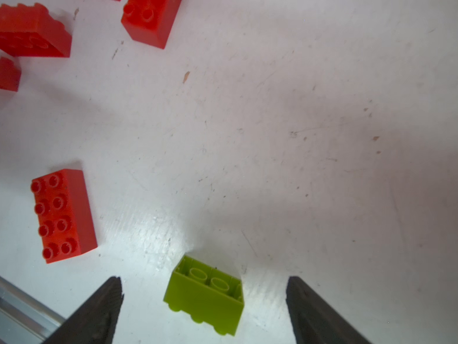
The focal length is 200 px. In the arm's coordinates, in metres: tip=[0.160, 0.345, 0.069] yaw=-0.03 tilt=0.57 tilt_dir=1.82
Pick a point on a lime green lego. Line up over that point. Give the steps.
Lime green lego: at (204, 292)
Spot straight below the gripper: (213, 250)
Gap right in the image ≈ -0.003 m
Gap up in the image ≈ -0.015 m
Image right, in the arm's axes = (cos(yaw), sin(yaw)) = (cos(-0.03), sin(-0.03)) = (1.000, -0.030)
Image up, in the arm's axes = (-sin(yaw), cos(yaw)) = (0.030, 1.000)
Move = gap right × image right + gap up × image up = -0.003 × (1.000, -0.030) + (-0.015) × (0.030, 1.000) = (-0.003, -0.015) m
Goal = tip + move = (0.160, 0.345) + (-0.003, -0.015) = (0.157, 0.330) m
Length of the move = √((-0.003)² + (-0.015)²) = 0.015 m
Lined up to begin with (within 0.02 m)? 0.015 < 0.02, so yes
